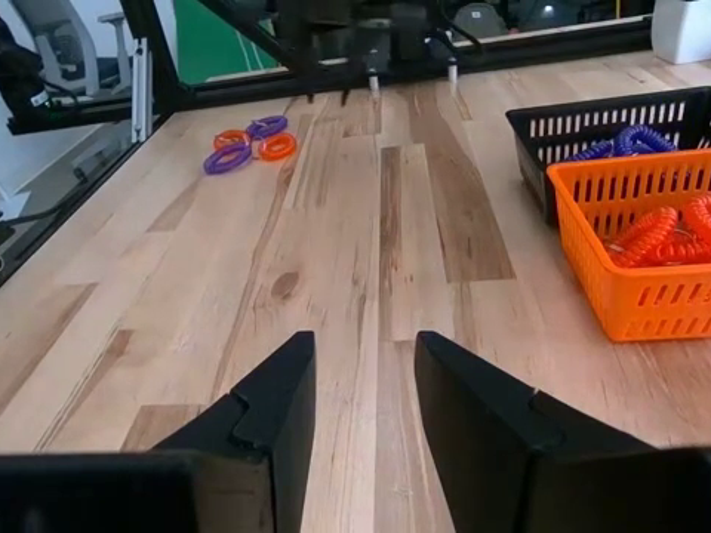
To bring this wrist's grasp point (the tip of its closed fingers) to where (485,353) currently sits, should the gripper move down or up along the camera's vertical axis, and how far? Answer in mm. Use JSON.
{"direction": "down", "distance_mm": 28}

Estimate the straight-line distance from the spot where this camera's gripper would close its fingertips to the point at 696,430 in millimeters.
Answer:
187

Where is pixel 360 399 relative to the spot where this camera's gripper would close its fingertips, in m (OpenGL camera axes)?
(-0.001, -0.050, -0.140)

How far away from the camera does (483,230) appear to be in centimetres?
36.0

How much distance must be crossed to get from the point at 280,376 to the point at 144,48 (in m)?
0.70

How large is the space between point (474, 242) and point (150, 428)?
241mm

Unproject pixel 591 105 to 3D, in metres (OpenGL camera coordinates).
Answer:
(0.181, 0.124, -0.382)

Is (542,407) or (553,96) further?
(553,96)

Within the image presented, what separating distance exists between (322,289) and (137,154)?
394 mm

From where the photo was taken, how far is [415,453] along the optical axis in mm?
222

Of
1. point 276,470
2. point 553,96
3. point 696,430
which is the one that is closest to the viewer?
point 276,470

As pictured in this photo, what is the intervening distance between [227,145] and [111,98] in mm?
320

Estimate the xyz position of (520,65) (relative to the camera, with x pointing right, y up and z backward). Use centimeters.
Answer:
(21.9, 26.9, -65.8)

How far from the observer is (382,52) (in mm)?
683

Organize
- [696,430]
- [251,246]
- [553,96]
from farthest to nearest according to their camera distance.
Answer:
[553,96]
[251,246]
[696,430]

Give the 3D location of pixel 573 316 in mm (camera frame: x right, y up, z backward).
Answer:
(123, -28, -280)

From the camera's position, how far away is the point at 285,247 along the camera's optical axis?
0.37 m

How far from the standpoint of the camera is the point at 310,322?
0.30 metres

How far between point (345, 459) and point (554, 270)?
18.0 cm

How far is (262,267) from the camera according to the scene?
35.6 cm

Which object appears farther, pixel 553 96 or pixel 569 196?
pixel 553 96

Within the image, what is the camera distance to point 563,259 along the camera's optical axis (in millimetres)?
321

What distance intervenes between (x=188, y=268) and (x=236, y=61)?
0.90 meters

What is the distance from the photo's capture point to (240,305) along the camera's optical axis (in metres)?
0.32

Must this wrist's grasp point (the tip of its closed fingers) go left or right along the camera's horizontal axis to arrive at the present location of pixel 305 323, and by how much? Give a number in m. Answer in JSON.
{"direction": "left", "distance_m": 0.035}

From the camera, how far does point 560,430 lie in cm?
6.4

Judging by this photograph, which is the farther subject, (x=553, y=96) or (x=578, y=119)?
(x=553, y=96)
